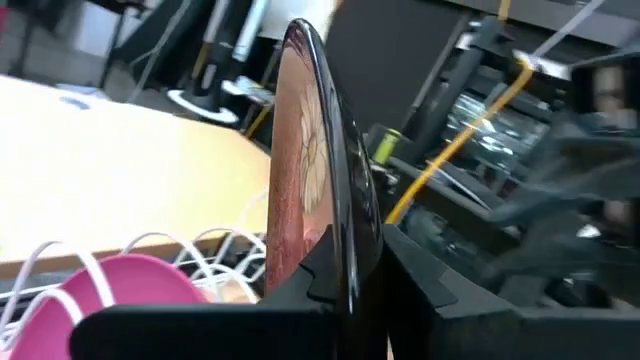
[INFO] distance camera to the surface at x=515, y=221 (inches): 7.7
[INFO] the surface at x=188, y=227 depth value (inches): 25.0
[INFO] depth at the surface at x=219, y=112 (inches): 82.3
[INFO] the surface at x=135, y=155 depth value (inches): 31.7
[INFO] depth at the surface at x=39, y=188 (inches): 20.7
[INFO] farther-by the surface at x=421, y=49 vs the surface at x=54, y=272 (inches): 93.1
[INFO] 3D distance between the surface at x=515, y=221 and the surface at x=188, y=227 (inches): 23.1
